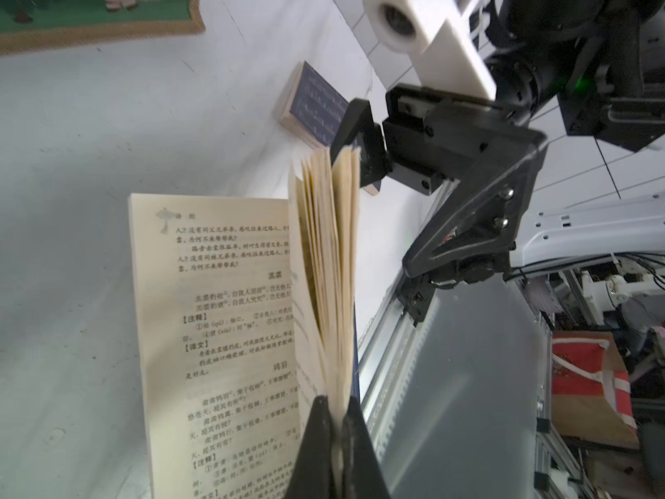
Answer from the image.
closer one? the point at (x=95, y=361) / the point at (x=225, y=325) point at (x=225, y=325)
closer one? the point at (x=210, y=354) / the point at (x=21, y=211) point at (x=210, y=354)
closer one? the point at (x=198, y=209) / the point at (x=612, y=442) point at (x=198, y=209)
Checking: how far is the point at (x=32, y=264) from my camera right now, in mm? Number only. 200
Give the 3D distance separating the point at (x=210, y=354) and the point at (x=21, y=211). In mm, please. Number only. 192
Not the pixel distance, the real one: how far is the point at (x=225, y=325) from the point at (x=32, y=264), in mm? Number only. 172
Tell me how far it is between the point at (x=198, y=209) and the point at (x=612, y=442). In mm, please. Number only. 1163
